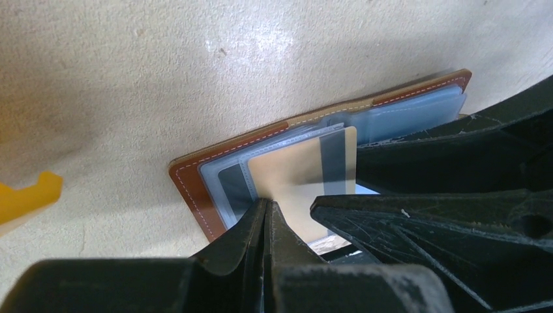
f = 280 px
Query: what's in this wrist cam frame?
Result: Black gripper fingers are at a brown stitched card holder with clear sleeves and a tan card with a dark stripe, on a pale speckled surface, with something yellow at the left edge.
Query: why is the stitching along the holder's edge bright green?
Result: It isn't green, the stitching is a pale whitish color.
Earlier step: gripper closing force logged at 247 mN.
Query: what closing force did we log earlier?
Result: The logged closing force was 247 mN.
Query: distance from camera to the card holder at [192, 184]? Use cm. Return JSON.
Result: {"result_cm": 12.9}
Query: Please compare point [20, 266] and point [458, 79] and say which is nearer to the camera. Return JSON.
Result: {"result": "point [20, 266]"}
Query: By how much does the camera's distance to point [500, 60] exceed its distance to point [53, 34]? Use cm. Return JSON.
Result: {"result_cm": 8.9}
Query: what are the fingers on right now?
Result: They're at the tan card with the dark stripe, on top of the clear sleeves.
